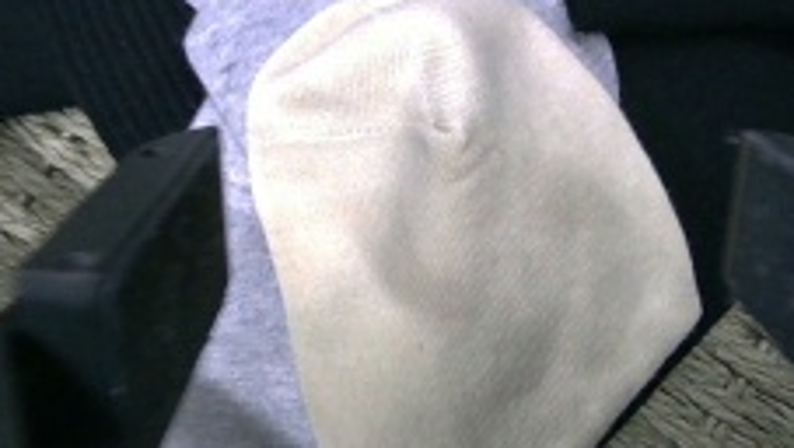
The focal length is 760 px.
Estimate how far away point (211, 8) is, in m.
0.149
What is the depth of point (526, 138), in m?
0.131
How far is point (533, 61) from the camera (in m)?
0.137
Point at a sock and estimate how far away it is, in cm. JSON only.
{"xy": [470, 225], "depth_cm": 12.4}
